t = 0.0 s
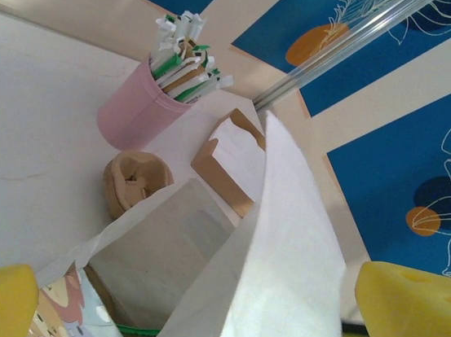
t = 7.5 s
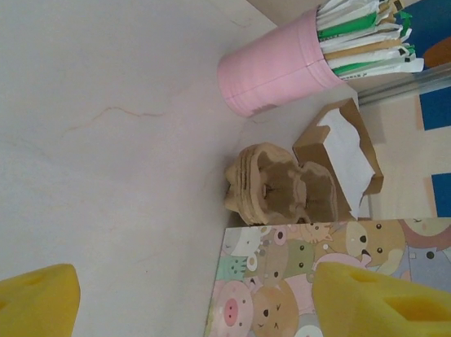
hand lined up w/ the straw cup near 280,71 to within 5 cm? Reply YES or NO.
NO
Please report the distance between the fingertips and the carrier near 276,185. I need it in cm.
36.2 cm
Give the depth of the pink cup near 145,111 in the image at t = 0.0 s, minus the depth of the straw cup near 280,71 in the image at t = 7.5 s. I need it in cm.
7.6 cm
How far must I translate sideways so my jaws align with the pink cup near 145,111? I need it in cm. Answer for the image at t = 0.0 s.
left: 7.2 cm
